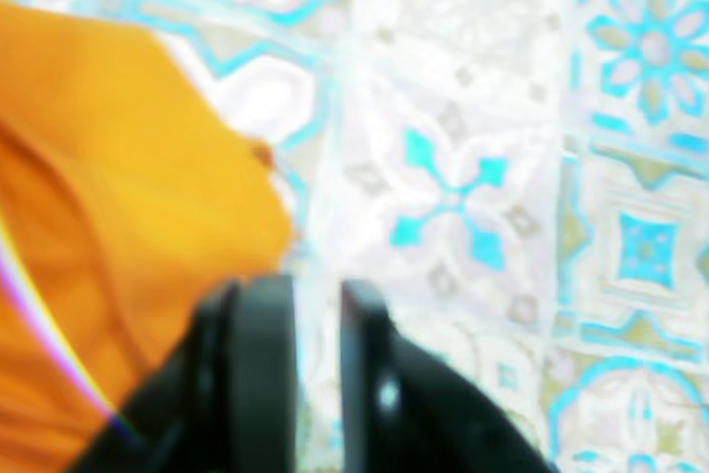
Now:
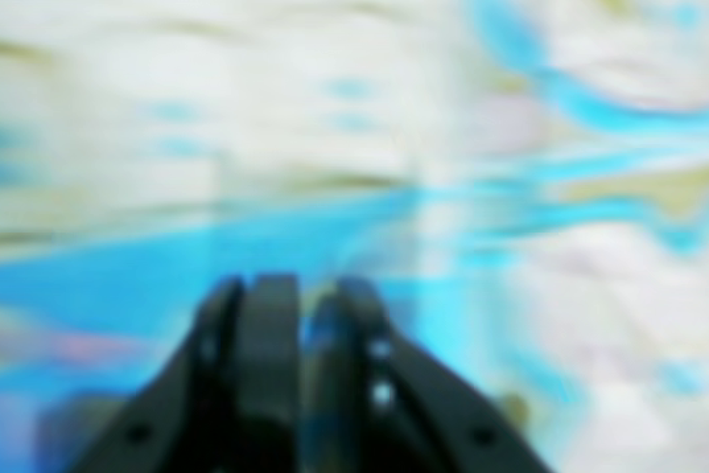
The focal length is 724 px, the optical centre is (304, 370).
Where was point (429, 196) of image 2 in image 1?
out of view
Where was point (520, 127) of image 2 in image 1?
out of view
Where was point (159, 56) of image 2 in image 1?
out of view
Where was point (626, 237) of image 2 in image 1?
out of view
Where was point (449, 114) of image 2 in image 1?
out of view
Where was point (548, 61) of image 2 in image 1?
out of view
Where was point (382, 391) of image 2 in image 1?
on the gripper
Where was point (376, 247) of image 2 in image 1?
out of view
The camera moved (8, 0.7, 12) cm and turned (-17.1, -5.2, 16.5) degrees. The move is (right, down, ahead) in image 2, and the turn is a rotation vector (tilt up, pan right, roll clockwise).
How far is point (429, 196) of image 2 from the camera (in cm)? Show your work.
Same point in image 1: out of view, so can't triangulate
Depth ≈ 12.2 cm
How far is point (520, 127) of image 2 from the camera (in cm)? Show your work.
Same point in image 1: out of view, so can't triangulate
Depth ≈ 12.4 cm
